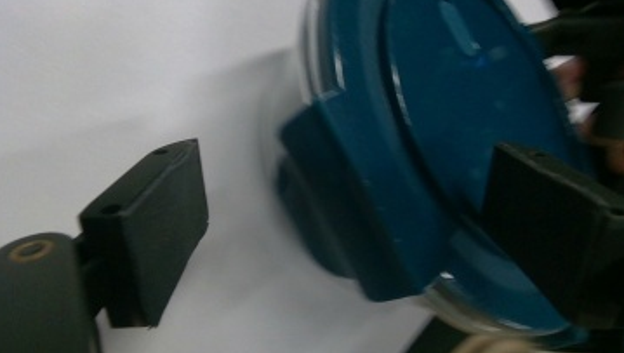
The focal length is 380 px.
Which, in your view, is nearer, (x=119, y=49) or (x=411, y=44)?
(x=411, y=44)

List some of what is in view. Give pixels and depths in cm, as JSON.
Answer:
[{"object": "blue side latch", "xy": [360, 216], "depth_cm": 11.0}]

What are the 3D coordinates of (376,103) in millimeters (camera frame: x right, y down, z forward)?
(20, -22, 115)

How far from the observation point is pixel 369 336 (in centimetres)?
18.2

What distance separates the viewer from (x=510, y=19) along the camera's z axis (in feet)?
0.539

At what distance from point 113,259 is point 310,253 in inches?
4.37

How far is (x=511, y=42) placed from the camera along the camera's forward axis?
16.3 cm

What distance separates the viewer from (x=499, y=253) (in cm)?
11.6

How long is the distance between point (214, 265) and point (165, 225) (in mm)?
68

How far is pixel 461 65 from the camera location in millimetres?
137

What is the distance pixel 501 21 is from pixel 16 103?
0.190m

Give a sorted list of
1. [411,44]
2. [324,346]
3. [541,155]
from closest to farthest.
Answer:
[541,155] < [411,44] < [324,346]

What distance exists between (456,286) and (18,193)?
0.139m

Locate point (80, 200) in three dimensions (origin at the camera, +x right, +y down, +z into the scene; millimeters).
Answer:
(-78, 8, 129)

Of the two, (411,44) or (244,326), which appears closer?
(411,44)

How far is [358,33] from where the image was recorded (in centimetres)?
11.9

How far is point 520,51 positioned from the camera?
0.165 m

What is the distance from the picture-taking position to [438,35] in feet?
0.426
